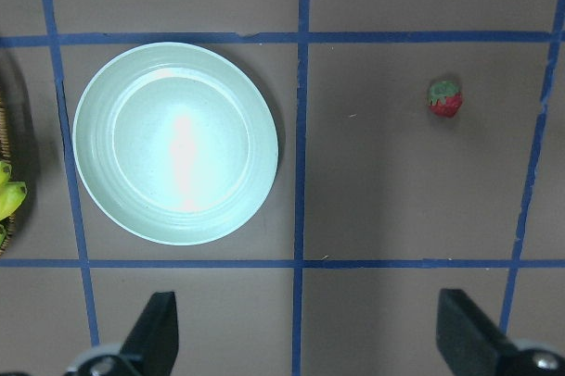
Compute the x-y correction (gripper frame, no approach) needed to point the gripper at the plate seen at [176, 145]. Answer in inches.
Move 4.6 in left and 1.1 in up.
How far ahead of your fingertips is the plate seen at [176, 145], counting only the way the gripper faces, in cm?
Looks like 28.7 cm.
